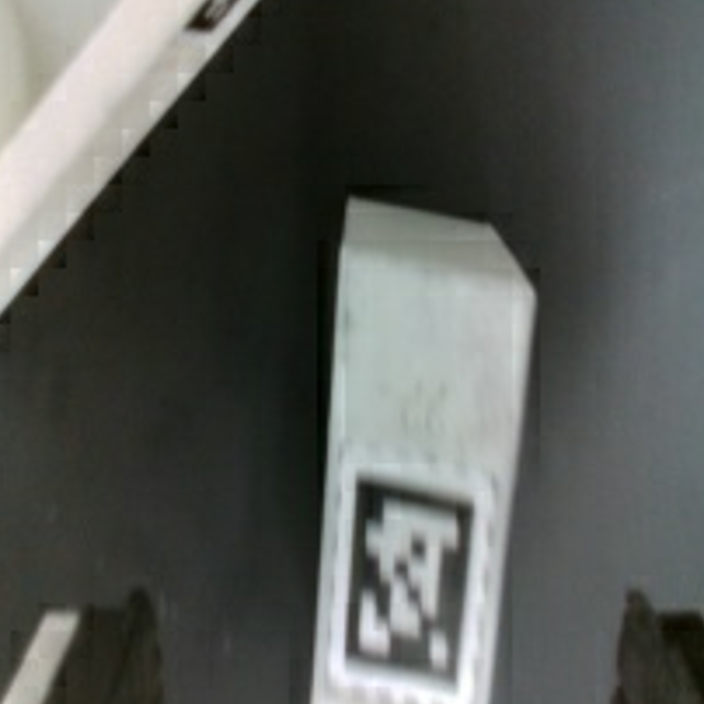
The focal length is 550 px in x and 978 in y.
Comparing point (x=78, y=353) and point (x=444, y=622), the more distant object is point (x=78, y=353).
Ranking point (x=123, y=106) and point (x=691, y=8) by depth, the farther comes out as point (x=691, y=8).
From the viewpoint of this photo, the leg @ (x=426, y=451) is 3.5 inches away.
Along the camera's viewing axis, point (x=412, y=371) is 3.4 inches out.
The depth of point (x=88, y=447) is 4.9 inches.
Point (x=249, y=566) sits 5.0 inches from the camera.
